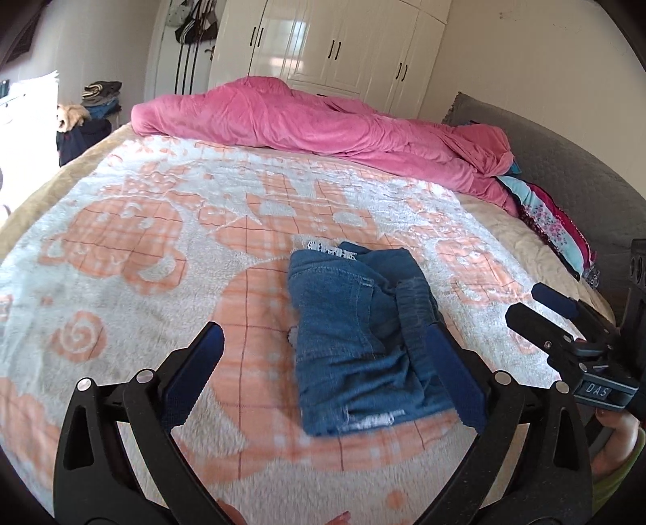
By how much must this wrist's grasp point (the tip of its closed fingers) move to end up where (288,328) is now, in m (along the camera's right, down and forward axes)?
(-0.032, 0.033, 0.095)

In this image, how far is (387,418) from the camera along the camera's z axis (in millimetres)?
159

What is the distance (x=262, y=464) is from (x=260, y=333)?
0.387ft

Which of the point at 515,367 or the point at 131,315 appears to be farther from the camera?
the point at 515,367

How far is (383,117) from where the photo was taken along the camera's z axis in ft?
2.58

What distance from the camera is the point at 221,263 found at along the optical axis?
0.870 feet

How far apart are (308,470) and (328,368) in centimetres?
8.3

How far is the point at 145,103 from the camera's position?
0.56m

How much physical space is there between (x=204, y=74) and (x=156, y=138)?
8.518ft

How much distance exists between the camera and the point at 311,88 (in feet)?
6.84

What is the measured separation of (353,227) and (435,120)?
2.51m

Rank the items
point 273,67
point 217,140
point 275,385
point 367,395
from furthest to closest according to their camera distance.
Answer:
1. point 273,67
2. point 217,140
3. point 275,385
4. point 367,395

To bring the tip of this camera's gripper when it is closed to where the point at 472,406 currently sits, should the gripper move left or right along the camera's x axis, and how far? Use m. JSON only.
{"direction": "right", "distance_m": 0.049}

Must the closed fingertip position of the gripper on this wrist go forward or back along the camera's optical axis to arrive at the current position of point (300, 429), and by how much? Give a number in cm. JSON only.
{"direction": "forward", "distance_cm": 2.2}

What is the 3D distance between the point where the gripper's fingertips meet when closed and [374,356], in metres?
0.07

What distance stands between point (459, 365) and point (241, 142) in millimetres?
713

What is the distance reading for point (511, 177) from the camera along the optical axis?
0.90 metres

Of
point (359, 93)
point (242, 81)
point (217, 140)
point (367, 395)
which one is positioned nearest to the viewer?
point (367, 395)

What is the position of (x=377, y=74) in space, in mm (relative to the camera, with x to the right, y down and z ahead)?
(579, -1919, 2057)

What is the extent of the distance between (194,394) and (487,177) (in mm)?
1216

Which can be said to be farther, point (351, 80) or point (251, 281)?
point (351, 80)

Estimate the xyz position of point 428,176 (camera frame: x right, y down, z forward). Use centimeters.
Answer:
(35.2, -26.9, 74.4)

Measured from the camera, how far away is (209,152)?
19.36 inches

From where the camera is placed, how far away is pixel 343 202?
0.46 m

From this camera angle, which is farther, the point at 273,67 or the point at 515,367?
the point at 273,67

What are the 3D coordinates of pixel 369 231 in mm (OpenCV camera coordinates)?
(76, -42, 403)

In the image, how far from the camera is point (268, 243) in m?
0.31
